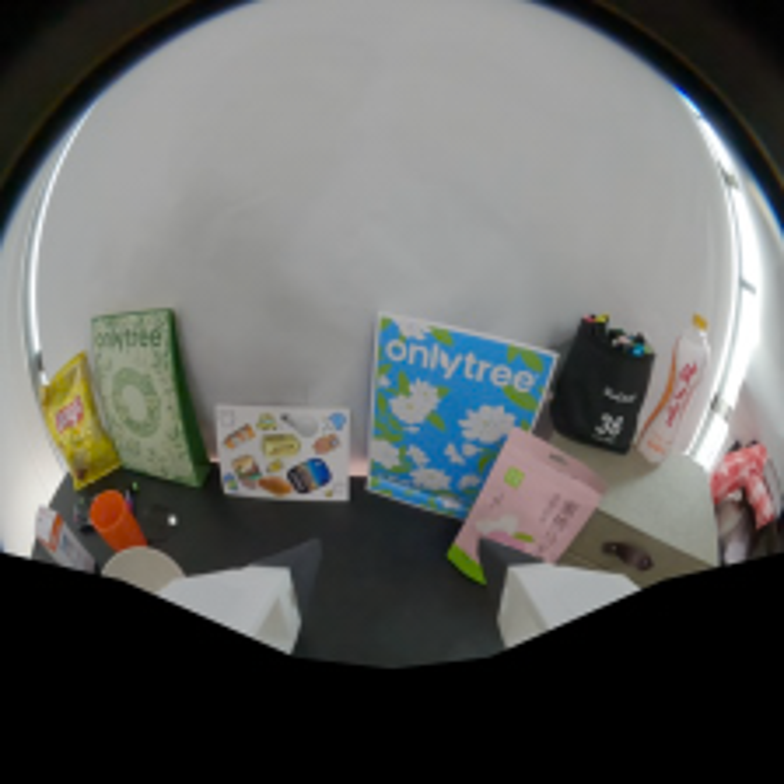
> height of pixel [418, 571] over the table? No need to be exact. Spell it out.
zero centimetres
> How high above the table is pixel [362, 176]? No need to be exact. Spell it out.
forty-five centimetres
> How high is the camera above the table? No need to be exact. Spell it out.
thirty-nine centimetres
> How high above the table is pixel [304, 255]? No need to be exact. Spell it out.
thirty-five centimetres
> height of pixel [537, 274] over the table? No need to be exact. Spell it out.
thirty-six centimetres
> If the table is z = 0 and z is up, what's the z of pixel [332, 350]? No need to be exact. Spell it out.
twenty-three centimetres
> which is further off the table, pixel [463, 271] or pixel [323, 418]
pixel [463, 271]
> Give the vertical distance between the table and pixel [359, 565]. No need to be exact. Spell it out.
zero centimetres
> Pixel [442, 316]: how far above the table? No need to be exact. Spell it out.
twenty-eight centimetres
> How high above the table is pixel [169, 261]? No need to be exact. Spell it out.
thirty-six centimetres
